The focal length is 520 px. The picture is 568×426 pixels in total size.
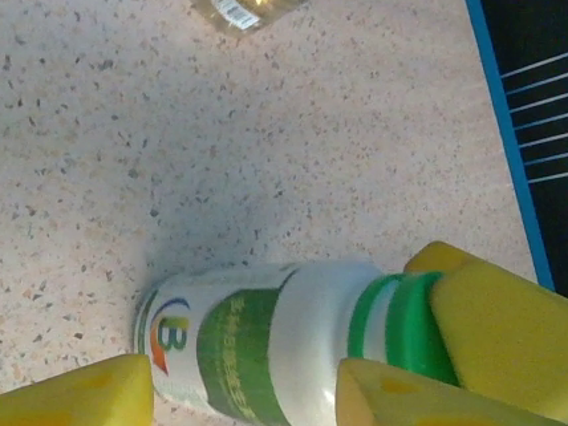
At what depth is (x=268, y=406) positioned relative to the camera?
13.9 centimetres

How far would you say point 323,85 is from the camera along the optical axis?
11.77 inches

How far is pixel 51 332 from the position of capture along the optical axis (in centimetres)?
16.4

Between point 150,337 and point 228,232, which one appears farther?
point 228,232

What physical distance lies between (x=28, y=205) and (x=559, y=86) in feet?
1.653

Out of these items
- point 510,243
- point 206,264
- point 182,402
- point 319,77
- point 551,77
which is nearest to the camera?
point 182,402

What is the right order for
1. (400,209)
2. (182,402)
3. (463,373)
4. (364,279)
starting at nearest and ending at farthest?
(463,373) < (364,279) < (182,402) < (400,209)

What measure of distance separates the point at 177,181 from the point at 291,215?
0.227 feet

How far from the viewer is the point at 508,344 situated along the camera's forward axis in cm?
11.0

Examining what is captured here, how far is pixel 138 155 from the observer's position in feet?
0.656

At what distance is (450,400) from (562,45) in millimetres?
524

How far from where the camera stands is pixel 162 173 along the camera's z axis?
0.207 meters

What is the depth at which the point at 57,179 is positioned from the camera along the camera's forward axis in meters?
0.174

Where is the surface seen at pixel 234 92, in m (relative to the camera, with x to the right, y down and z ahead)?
(-0.024, -0.058, 0.245)

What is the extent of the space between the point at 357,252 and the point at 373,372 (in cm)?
21.3

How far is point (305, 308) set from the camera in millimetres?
136

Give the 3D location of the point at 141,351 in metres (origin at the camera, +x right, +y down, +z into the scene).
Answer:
(-0.051, 0.049, 0.182)

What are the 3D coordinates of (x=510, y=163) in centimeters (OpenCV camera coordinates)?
(22.2, -4.9, 52.9)

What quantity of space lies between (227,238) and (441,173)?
21.7 centimetres

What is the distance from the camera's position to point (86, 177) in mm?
182

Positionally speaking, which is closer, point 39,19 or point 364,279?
point 364,279

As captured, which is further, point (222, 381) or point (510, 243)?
point (510, 243)

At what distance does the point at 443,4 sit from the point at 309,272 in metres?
0.385
